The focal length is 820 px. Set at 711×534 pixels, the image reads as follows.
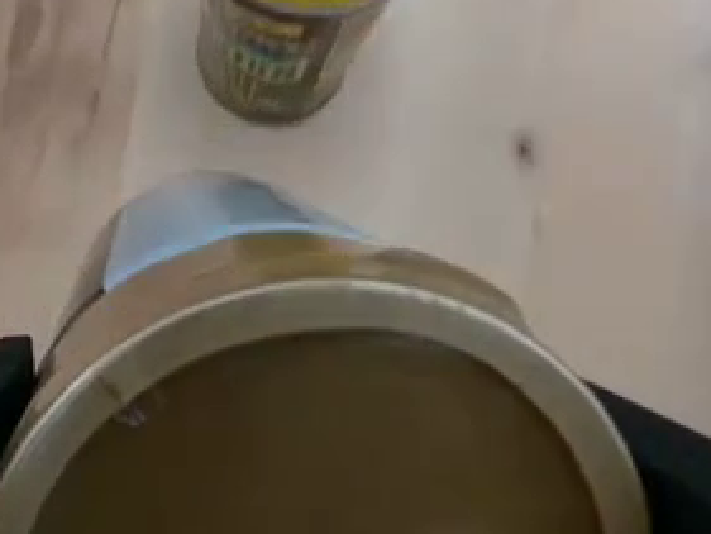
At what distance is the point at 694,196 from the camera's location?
29.1 centimetres

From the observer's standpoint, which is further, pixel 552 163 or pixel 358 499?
pixel 552 163

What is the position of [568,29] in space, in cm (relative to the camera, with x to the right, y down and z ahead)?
(6.9, -7.9, 28.9)

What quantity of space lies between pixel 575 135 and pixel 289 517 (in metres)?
0.24

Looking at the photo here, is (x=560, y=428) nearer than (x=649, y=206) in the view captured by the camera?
Yes

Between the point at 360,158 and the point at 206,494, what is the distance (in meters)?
0.21

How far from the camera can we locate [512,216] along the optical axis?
0.918ft

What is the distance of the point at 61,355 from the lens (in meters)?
0.07

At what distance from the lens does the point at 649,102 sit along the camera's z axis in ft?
0.96

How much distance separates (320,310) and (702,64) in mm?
267

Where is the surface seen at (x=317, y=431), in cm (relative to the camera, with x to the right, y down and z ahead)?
(-0.3, 1.3, 6.8)

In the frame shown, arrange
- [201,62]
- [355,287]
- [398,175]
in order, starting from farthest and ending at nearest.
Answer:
[398,175] > [201,62] > [355,287]

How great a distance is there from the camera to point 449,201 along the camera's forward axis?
276 mm

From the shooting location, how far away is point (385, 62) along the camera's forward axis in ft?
0.91

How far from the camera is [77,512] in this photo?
64mm

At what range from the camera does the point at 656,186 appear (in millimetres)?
289

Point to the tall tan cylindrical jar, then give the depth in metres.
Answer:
(315,464), 0.069 metres

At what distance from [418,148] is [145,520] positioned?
22.2 centimetres
